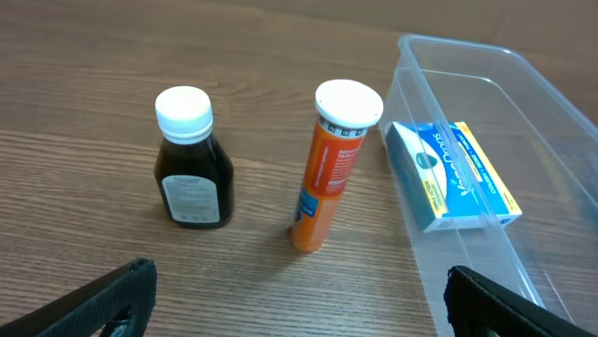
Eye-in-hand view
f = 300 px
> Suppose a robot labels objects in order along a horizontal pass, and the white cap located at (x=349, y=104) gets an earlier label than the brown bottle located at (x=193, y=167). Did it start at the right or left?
Right
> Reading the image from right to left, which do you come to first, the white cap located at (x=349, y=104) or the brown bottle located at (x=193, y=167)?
The white cap
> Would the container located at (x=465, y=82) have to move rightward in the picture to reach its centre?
No
